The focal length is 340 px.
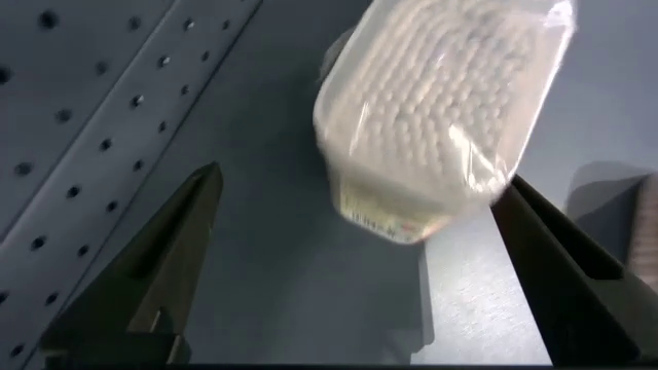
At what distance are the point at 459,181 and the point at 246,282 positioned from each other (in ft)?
0.398

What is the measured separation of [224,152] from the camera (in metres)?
0.200

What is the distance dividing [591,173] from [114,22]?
242mm

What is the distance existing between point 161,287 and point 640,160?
9.00 inches

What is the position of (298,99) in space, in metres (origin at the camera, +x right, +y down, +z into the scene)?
(-0.018, -0.056, 0.208)

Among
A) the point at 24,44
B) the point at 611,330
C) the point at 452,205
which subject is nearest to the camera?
the point at 611,330

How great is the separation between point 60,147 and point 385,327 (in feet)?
0.543

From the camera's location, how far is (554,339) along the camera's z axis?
0.285ft

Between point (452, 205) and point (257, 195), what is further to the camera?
point (257, 195)

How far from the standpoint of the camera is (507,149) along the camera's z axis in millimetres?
99

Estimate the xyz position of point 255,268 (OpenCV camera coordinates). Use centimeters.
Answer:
(-3.7, 4.0, 17.6)

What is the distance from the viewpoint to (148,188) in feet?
0.640

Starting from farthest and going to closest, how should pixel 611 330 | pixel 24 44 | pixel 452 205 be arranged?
pixel 24 44 → pixel 452 205 → pixel 611 330

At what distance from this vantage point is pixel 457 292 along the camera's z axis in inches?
6.46

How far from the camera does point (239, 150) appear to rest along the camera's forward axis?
7.87 inches

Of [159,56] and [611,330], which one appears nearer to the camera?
[611,330]

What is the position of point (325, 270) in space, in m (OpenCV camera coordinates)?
(-0.001, 0.040, 0.172)

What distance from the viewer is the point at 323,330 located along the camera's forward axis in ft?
0.535

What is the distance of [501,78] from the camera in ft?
0.344

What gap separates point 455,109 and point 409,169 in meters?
0.024

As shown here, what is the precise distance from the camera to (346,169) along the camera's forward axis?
99 millimetres

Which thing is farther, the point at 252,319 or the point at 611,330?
the point at 252,319

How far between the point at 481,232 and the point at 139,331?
6.13 inches
